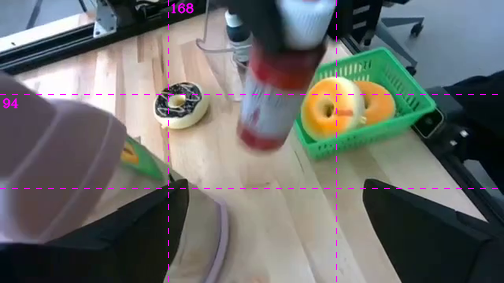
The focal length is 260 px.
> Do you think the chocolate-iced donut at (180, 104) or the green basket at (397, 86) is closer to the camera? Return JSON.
{"result": "green basket"}
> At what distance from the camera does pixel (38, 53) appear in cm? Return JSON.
{"result_cm": 54.2}
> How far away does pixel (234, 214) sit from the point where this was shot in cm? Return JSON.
{"result_cm": 30.6}
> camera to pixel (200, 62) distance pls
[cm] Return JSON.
{"result_cm": 46.7}
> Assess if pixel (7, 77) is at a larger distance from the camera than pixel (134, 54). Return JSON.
{"result": false}
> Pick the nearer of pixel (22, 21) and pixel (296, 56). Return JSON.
{"result": "pixel (296, 56)"}
